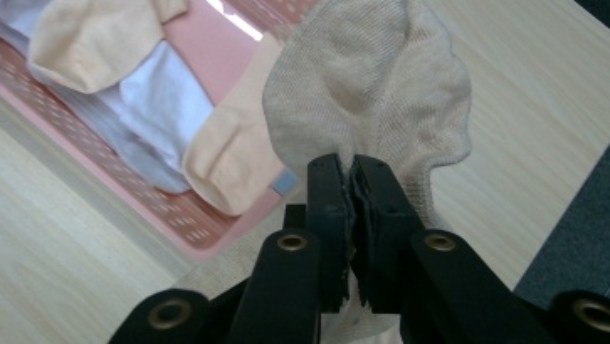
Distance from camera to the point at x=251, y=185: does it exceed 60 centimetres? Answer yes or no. No
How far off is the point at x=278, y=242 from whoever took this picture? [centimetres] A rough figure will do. 7 centimetres
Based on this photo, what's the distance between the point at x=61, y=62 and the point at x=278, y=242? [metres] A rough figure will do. 0.31 metres
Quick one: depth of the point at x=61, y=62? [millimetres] 294 millimetres
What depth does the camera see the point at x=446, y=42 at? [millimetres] 133 millimetres
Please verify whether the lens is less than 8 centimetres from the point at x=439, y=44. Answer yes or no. No
